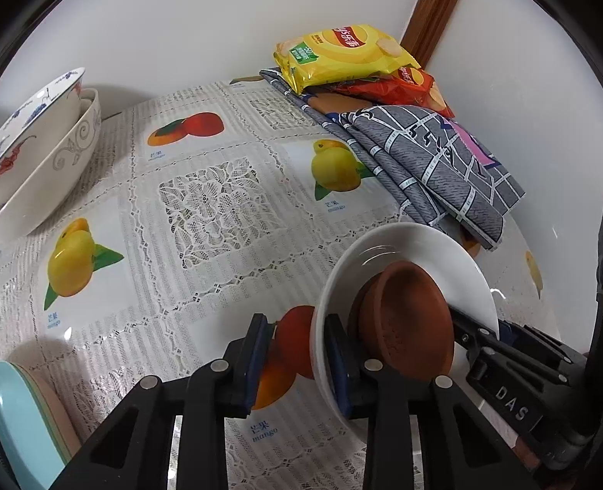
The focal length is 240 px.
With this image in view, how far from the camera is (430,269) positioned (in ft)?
0.44

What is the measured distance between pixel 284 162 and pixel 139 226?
133 millimetres

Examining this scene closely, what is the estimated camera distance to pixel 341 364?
0.241 feet

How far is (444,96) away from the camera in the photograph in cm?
39.0

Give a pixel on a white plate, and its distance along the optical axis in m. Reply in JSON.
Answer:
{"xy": [422, 247], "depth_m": 0.128}

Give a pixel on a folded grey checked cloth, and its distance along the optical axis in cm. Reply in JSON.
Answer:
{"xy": [434, 163], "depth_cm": 17.1}

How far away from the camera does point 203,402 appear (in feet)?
0.17

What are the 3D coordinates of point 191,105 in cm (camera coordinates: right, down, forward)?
(-13.1, -17.3, 23.1)

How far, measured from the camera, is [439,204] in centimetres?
19.3

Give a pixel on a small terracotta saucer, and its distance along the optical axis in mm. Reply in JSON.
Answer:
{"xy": [411, 317], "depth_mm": 122}

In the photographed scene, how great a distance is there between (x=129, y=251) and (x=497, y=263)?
36.6 cm

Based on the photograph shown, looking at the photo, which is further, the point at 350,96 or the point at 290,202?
the point at 350,96

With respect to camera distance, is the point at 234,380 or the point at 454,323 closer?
the point at 234,380

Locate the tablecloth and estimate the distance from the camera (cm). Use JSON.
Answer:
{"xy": [207, 209], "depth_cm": 16.5}

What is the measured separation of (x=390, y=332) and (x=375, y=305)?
0.137ft

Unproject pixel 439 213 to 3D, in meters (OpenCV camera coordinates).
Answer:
(0.125, -0.031, 0.189)

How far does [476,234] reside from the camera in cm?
16.6

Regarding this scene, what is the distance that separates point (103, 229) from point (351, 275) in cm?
18.0

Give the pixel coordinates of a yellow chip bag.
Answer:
(345,55)

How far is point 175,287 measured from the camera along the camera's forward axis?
0.441ft

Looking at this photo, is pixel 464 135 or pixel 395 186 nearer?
pixel 395 186

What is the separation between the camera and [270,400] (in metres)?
0.12
